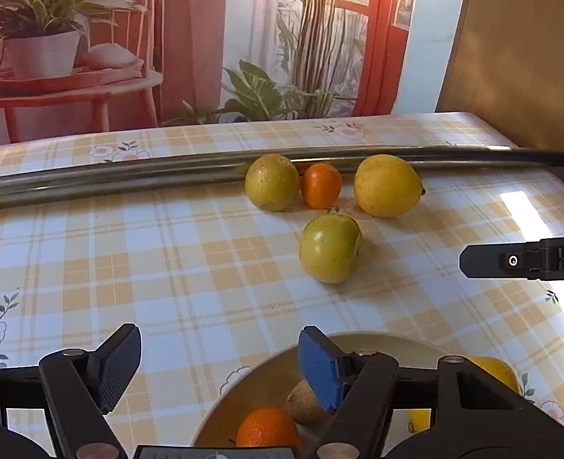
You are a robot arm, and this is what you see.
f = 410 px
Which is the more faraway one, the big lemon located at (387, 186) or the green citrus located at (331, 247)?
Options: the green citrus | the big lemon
the big lemon
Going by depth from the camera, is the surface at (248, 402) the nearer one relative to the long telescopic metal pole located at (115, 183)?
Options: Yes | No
Yes
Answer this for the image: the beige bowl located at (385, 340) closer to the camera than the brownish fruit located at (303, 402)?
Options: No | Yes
No
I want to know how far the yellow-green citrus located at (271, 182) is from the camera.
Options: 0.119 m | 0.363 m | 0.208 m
0.363 m
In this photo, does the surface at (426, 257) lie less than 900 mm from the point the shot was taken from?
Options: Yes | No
Yes
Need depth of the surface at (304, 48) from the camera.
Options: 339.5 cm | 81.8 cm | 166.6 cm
81.8 cm
